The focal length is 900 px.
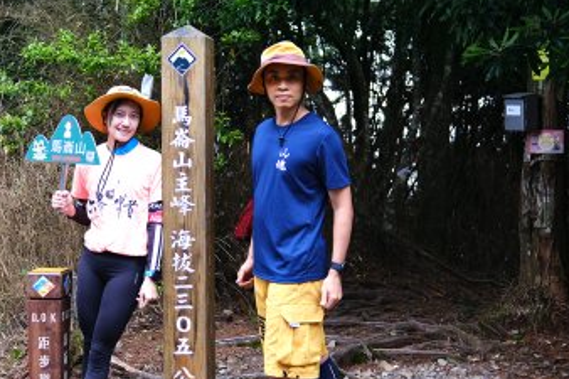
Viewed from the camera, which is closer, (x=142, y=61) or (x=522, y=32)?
(x=522, y=32)

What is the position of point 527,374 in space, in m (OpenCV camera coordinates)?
(1.62, 1.24, 6.13)

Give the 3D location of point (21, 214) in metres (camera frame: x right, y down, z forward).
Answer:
(-1.98, 0.19, 6.65)

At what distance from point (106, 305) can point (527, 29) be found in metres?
3.05

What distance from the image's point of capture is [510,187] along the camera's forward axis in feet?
32.0

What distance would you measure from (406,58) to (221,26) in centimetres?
291

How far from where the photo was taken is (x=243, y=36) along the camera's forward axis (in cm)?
724

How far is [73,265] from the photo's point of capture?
6756mm

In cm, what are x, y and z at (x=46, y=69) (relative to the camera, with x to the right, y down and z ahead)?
(-202, -102, 750)

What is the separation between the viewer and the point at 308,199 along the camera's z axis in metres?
4.06

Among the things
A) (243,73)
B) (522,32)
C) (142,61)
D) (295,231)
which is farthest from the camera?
(243,73)

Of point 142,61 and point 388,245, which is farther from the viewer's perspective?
point 388,245

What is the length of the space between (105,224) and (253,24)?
12.3 feet

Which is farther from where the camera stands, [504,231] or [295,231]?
[504,231]

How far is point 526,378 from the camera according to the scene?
6.05 metres

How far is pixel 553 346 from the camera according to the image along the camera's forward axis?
685cm

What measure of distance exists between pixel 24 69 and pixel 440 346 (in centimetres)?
424

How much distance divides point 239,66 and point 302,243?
4470 millimetres

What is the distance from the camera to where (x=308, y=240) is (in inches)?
158

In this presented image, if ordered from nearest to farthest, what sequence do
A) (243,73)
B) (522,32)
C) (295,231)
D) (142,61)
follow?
(295,231) < (522,32) < (142,61) < (243,73)

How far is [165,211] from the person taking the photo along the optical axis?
448 cm

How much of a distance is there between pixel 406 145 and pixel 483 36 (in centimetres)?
343

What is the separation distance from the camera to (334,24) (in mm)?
8724
